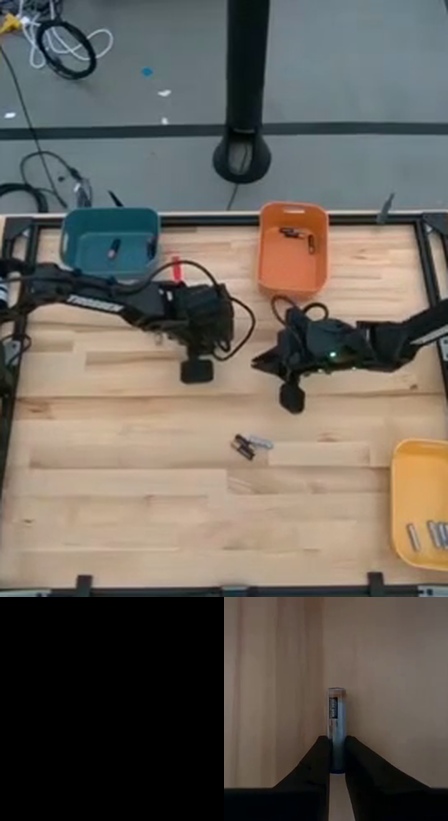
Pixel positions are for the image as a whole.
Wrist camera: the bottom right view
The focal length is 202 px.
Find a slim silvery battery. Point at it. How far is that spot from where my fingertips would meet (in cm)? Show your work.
Where the fingertips would meet: at (336, 746), depth ≈ 11.0 cm
Slim silvery battery: at (338, 724), depth ≈ 9.7 cm
Forward = object depth - fingertip depth = 9.7 - 11.0 = -1.3 cm
Right of the fingertips ≈ 0.0 cm
Down from the fingertips ≈ -1.3 cm
Distance = sqrt(forward^2 + right^2 + down^2) = sqrt((-1.3)^2 + 0.0^2 + (-1.3)^2) = 1.8 cm
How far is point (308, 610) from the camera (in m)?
0.109
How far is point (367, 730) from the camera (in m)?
0.103
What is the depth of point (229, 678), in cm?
11.1
